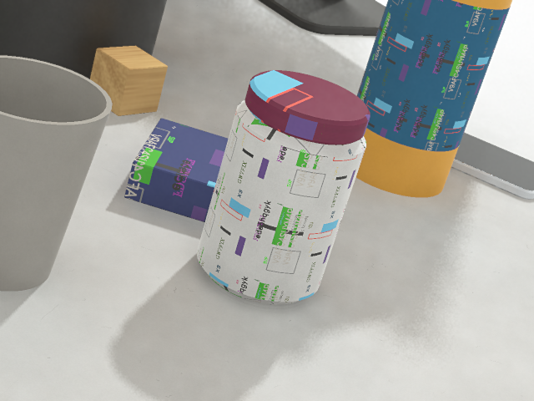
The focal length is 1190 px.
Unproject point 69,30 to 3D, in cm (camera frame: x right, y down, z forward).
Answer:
(-15.1, -13.0, 91.4)

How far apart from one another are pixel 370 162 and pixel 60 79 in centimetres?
31.5

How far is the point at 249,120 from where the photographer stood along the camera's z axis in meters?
0.674

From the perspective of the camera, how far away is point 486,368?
0.711 m

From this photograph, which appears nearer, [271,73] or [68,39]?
[271,73]

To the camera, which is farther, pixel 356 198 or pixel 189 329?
pixel 356 198

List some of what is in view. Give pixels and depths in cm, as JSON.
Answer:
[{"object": "box", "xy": [177, 170], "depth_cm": 77.7}, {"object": "cube", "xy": [129, 78], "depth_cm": 88.9}]

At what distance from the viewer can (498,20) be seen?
0.866m

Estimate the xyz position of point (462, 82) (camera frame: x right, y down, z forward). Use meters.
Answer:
(0.144, -0.087, 0.877)

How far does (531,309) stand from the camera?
2.617 feet

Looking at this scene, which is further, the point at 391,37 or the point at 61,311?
the point at 391,37

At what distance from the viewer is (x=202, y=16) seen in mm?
1180

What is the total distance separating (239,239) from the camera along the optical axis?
2.261ft

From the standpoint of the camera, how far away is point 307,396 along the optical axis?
63.4 centimetres

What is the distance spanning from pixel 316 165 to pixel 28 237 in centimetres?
16.2

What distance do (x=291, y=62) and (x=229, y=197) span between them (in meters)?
0.459

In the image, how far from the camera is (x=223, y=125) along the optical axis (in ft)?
3.084

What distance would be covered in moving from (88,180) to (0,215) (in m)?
0.177
